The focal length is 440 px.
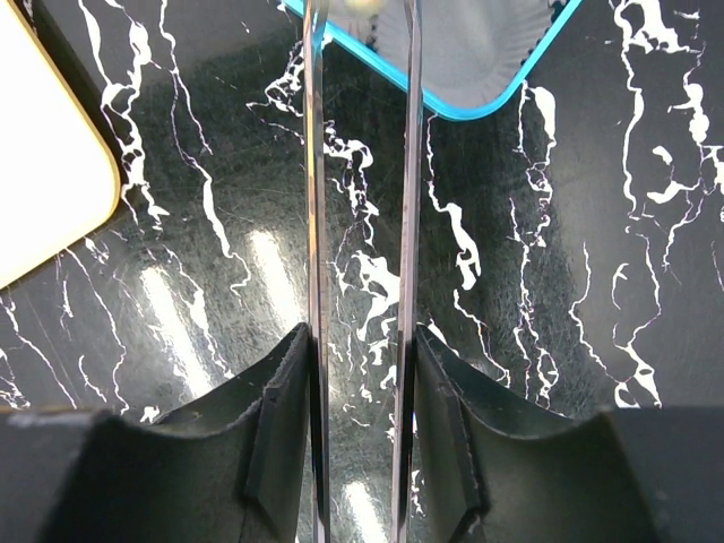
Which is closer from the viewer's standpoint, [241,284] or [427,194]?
[427,194]

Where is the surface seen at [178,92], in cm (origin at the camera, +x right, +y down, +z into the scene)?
(-10.8, -10.6, 25.2)

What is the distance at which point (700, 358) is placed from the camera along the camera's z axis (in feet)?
0.844

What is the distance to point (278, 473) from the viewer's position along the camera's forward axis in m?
0.089

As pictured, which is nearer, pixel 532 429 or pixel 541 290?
pixel 532 429

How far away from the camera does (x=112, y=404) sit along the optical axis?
0.332 meters

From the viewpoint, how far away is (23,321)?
12.60 inches

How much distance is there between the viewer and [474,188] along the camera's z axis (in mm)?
246

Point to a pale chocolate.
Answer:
(362, 5)

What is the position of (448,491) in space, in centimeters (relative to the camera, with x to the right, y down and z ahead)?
(1.5, 4.0, 8.2)

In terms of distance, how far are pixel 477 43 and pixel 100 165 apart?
0.754ft

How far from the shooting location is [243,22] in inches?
9.28

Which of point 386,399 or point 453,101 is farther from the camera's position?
point 386,399

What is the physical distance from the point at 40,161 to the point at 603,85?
33.0cm

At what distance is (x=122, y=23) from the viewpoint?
24.5cm

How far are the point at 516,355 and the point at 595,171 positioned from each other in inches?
4.56

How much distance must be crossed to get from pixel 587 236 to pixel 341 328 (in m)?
0.155

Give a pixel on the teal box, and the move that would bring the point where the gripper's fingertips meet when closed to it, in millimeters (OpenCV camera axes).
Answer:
(454,110), offset (38, -88, 34)

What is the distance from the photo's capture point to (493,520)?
0.204 ft
